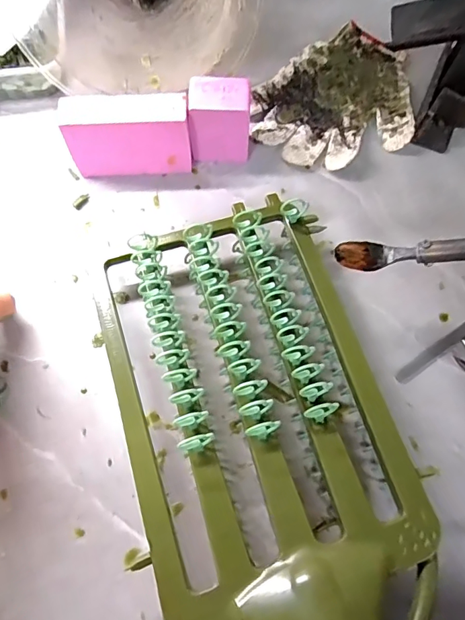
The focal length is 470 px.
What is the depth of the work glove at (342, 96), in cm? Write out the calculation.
Endpoints: (250, 102), (411, 103)
Physical size ~ 16.6 cm
Apparent size = sqrt((411 - 250)**2 + (103 - 102)**2) = 161 px
Depth = focal length * physical size / apparent size = 470 * 16.6 / 161 = 48.5 cm
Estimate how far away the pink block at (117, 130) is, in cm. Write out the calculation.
Endpoints: (62, 136), (188, 130)
Physical size ~ 11.5 cm
Apparent size = sqrt((188 - 62)**2 + (136 - 130)**2) = 126 px
Depth = focal length * physical size / apparent size = 470 * 11.5 / 126 = 42.9 cm
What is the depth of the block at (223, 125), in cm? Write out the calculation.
Endpoints: (219, 77), (219, 162)
Physical size ~ 7.9 cm
Apparent size = 162 - 77 = 85 px
Depth = focal length * physical size / apparent size = 470 * 7.9 / 85 = 43.7 cm
